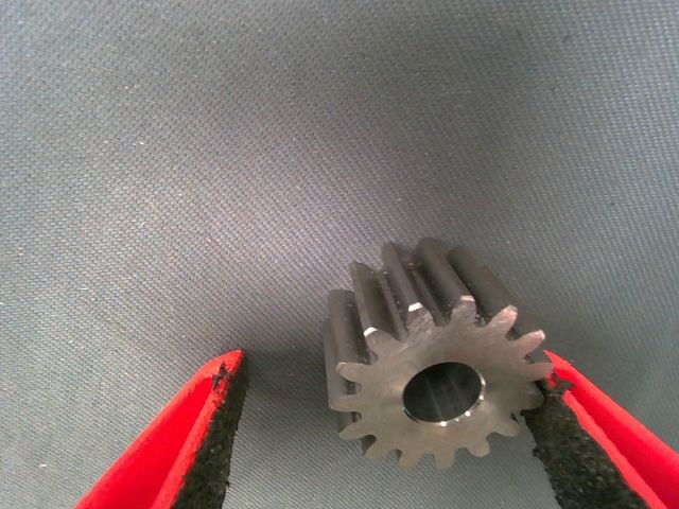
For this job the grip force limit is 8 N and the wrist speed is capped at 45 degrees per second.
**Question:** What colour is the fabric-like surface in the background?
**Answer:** Grey

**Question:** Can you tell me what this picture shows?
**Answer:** A toothed metal gear with a central hole is seen close up between two red gripper fingers with dark, rough pads, above a grey woven surface.

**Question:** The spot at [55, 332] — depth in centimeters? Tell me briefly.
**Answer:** Estimated at 9.2cm.

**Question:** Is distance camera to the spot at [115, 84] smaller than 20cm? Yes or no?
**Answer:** Yes

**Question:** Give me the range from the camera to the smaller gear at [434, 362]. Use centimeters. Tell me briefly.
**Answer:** Close to 7.3cm.

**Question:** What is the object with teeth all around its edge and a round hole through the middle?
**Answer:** A metal gear

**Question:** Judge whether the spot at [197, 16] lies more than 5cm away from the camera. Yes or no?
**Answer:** Yes

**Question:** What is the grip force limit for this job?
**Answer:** 8 N

